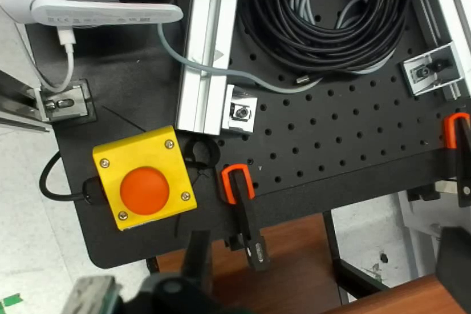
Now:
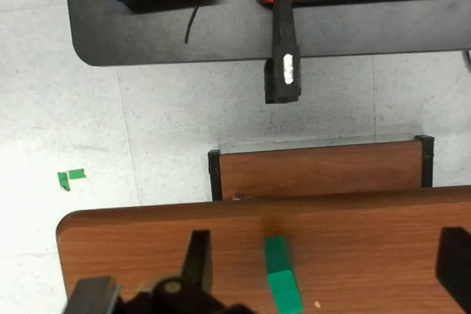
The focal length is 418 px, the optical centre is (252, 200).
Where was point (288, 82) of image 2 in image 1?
[261, 261]
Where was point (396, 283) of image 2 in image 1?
out of view
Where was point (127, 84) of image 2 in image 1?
[52, 204]
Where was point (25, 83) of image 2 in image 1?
out of view
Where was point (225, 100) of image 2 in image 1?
hidden
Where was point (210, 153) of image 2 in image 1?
hidden
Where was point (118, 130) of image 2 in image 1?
[50, 248]
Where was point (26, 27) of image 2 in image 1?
out of view
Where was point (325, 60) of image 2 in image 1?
hidden
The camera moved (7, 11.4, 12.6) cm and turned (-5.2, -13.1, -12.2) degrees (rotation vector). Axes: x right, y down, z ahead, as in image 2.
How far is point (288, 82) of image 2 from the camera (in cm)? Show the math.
In image 1: (261, 261)
Lens distortion: small
With the camera's turn undone = (261, 261) rotated by (5.2, 13.1, 12.2) degrees = (348, 235)
Parallax in y = 235 − 82 = 153 px
Pixels from centre = 235 − 200 = 35 px
Depth = (focal length × move down − pixels from centre × move ahead) ÷ parallax = (418 × 11.4 − 35 × 12.6) ÷ 153 = (4765.2 − 441) ÷ 153 = 4324.2 ÷ 153 = 28.3 cm
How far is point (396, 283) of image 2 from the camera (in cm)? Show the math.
In image 1: out of view, so can't triangulate
Depth ≈ 31.5 cm
